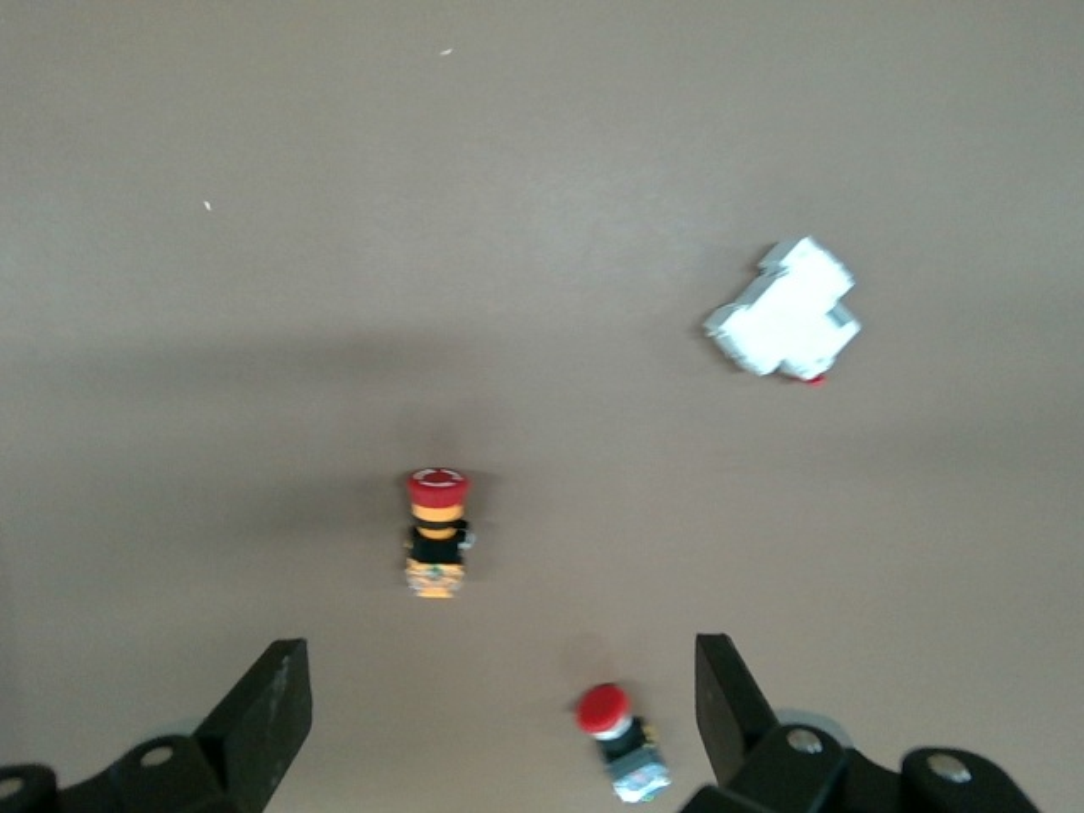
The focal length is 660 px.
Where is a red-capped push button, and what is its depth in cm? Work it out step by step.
Position in the image: (434, 486)
Edge pixels: (409, 487), (468, 487)
Apparent size = 468 - 409 = 59 px
True size ≈ 3.6 cm
Depth = focal length × true size / apparent size = 660 × 3.6 / 59 = 40.3 cm
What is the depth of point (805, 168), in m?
0.412
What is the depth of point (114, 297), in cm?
38.8
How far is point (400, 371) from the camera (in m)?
0.412
